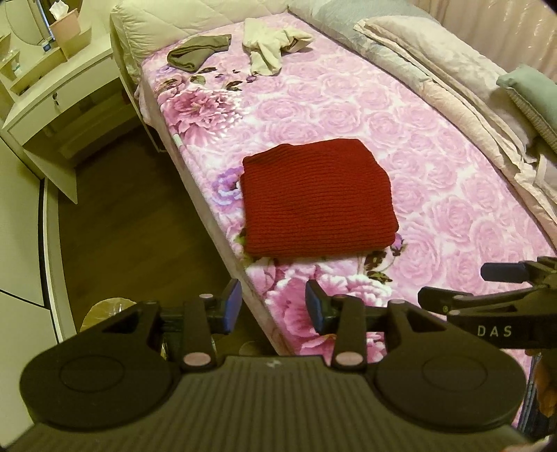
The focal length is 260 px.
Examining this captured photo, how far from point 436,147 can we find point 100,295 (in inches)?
54.37

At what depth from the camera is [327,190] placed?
435mm

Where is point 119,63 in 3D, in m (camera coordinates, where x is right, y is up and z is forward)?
(-0.680, 0.699, 0.837)

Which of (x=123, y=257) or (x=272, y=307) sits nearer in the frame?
(x=272, y=307)

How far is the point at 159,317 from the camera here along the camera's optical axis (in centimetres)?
8.4

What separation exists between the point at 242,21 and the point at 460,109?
103.8cm

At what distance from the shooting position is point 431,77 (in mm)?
629

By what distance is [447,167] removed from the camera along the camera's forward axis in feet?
1.81

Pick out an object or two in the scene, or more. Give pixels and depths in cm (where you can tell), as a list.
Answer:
- crumpled olive-brown garment (196, 54): 76.8 cm
- white nightstand (52, 104)
- red knitted garment (315, 196): 43.0 cm
- green pillow (532, 93)
- tissue box (64, 25)

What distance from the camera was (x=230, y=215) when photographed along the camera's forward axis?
49.6 centimetres

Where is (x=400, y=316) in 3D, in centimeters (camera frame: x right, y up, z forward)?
(4.5, -3.3, 7.9)

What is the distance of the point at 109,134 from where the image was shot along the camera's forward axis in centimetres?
129.5

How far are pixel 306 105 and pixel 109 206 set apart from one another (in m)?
1.09

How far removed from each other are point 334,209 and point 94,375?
409mm

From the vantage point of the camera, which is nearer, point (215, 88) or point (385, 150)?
point (385, 150)

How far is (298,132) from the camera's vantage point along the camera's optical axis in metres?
0.60

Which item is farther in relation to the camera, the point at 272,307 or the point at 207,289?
the point at 207,289

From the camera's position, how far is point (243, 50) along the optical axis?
0.82 m
